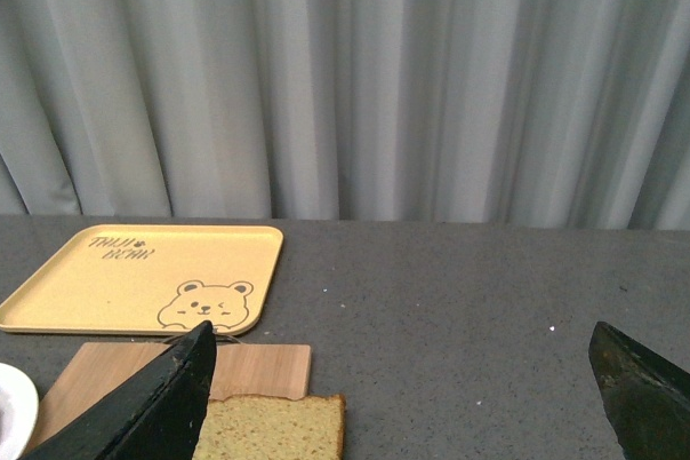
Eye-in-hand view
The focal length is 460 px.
Question: Sideways adjustment for the bamboo cutting board at column 275, row 371 (m)?
Answer: left by 0.086 m

Question: How far do the arm's fingertips sit from the round white plate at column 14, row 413 (m)?
Answer: around 0.439 m

Question: what's the forward distance to the bamboo cutting board at column 275, row 371 from the fingertips along the gripper's axis
I need it in m.
Answer: around 0.236 m

